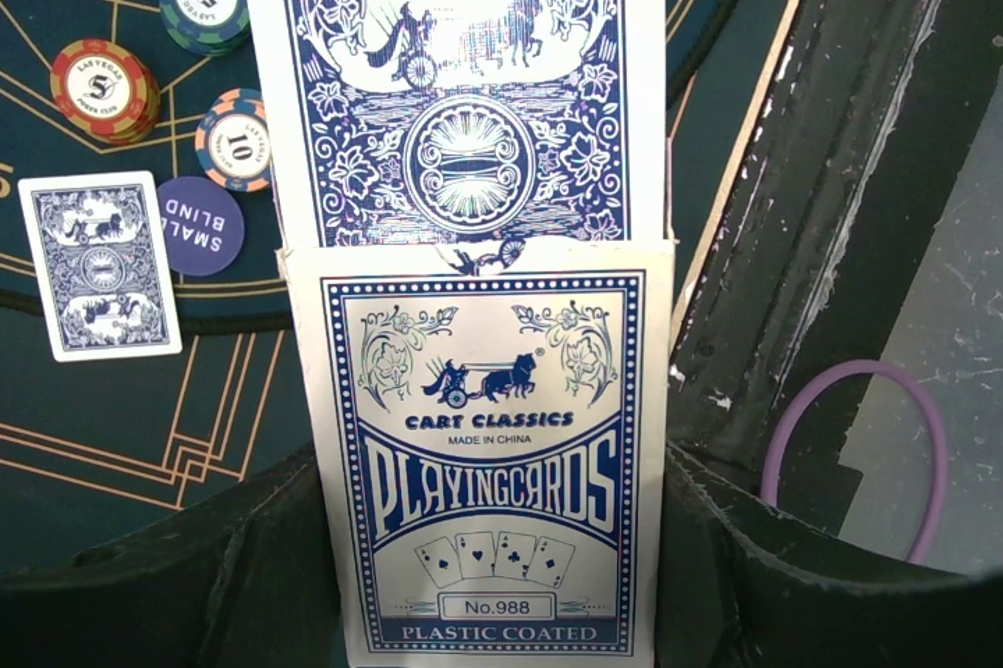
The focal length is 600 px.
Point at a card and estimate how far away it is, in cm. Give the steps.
Pixel: (92, 215)
Edges: (85, 175), (114, 356)
Size in the image = √((114 − 85)² + (356 − 175)²) = 183 px
Physical size ≈ 8.8 cm
Depth = focal length × physical size / size in the image = 600 × 8.8 / 183 = 28.9 cm
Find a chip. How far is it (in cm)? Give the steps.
Pixel: (231, 139)
Edges: (232, 91), (232, 189)
Size in the image = 189 − 91 = 98 px
Physical size ≈ 4.6 cm
Depth = focal length × physical size / size in the image = 600 × 4.6 / 98 = 28.2 cm
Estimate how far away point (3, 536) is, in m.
0.31
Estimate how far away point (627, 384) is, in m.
0.10
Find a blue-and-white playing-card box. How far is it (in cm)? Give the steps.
Pixel: (465, 112)
Edges: (269, 123), (663, 123)
Size in the image = 663 − 269 = 394 px
Physical size ≈ 6.3 cm
Depth = focal length × physical size / size in the image = 600 × 6.3 / 394 = 9.6 cm
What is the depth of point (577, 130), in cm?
9.5
